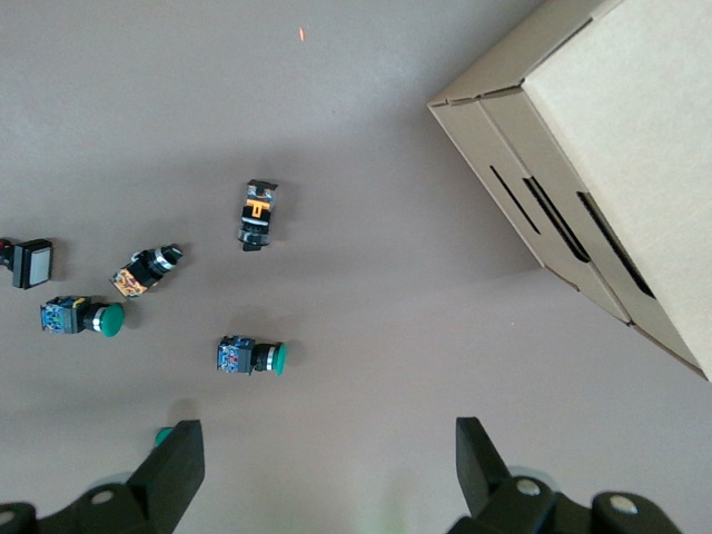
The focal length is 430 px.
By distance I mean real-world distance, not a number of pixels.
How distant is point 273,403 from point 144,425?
17.5 centimetres

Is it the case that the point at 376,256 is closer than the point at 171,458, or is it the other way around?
the point at 171,458

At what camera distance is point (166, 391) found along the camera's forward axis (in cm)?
55.2

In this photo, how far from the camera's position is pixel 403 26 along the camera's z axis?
0.434m

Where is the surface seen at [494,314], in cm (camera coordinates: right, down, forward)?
(17.2, 5.8, 54.5)

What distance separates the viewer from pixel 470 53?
44.6 cm

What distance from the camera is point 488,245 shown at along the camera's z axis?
515mm

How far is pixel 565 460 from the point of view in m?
0.628

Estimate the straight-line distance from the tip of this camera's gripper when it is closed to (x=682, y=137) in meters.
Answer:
0.241

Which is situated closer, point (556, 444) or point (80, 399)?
point (80, 399)

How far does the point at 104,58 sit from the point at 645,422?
0.819 metres

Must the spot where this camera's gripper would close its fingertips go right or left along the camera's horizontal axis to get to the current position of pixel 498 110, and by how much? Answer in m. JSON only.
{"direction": "right", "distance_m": 0.103}

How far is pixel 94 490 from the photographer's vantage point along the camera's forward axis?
4.09 inches

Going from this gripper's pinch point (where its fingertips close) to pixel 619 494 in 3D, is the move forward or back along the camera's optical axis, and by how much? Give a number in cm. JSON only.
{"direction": "back", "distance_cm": 6.6}

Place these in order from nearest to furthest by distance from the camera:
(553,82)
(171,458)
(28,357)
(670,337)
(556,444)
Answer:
(171,458) → (553,82) → (670,337) → (28,357) → (556,444)

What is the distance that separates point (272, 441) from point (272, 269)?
247 millimetres

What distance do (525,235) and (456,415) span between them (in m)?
0.265

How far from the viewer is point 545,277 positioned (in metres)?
0.532

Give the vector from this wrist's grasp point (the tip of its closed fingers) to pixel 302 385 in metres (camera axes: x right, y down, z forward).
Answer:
(-0.063, 0.093, 0.398)

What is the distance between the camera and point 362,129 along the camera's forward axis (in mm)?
464

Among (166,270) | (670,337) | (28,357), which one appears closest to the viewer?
(670,337)

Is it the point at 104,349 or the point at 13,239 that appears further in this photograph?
the point at 104,349

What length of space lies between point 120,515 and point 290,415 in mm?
502

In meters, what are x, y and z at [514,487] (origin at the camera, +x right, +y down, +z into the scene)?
(0.038, 0.053, 0.104)

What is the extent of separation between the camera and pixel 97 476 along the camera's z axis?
1.933 feet

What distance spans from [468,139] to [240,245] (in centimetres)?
27.4

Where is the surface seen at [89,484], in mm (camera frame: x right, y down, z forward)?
(-374, 300, 593)
